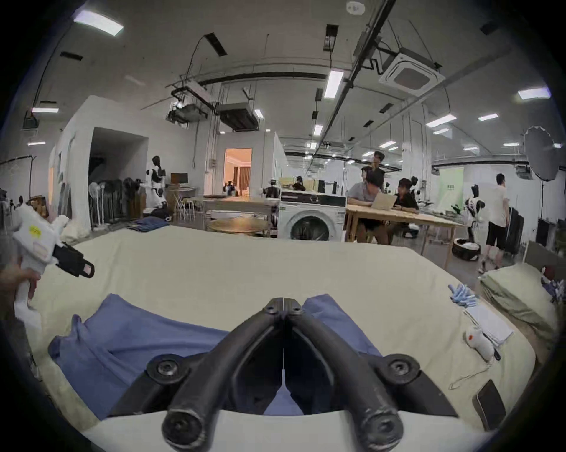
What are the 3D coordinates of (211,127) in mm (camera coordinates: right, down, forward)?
(-2696, -3715, 5226)

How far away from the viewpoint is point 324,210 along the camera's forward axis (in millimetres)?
1399

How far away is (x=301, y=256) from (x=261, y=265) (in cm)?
20.2

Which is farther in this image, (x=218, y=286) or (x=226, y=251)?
(x=226, y=251)

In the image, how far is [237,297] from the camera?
413 mm

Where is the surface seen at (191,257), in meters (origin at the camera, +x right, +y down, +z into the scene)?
(-0.372, 0.130, 0.609)

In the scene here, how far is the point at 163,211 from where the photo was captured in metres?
3.09

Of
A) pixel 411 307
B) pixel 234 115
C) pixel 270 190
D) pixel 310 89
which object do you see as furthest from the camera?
pixel 310 89

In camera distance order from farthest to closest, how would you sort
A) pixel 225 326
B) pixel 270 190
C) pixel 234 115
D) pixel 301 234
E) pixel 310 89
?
pixel 310 89, pixel 234 115, pixel 270 190, pixel 301 234, pixel 225 326

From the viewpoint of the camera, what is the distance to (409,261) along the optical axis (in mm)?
709

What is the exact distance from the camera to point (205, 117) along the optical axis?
4.85 metres

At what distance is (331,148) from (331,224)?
820.8 centimetres

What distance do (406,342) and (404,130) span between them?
773.7cm

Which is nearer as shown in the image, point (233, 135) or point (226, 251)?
point (226, 251)

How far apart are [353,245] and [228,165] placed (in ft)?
22.28

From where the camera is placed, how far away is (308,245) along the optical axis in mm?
916

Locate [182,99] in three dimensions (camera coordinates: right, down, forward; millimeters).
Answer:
(-3182, -4016, 3690)

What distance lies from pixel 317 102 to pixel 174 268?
28.493 ft

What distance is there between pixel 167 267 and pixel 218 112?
5.77 metres

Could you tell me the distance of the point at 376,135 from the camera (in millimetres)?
7055

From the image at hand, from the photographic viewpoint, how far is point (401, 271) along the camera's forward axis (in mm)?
603

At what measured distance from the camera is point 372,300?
1.390 ft

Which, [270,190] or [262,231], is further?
[270,190]
